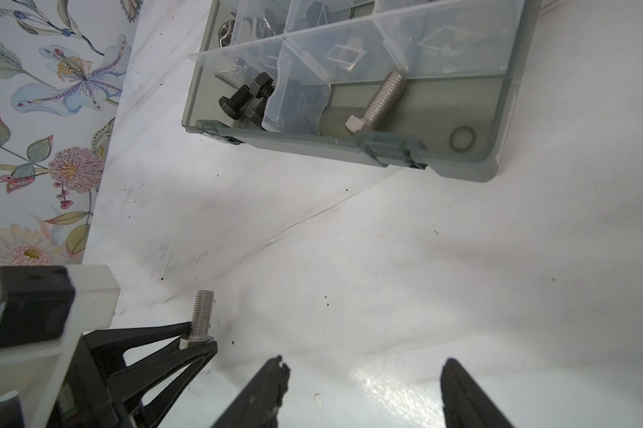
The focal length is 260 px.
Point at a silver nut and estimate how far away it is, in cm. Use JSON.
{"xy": [357, 121], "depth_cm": 18.0}
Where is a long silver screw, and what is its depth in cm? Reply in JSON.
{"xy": [391, 90], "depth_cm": 18.2}
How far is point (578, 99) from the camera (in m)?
0.137
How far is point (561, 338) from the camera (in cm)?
12.8
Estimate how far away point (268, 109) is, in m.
0.184
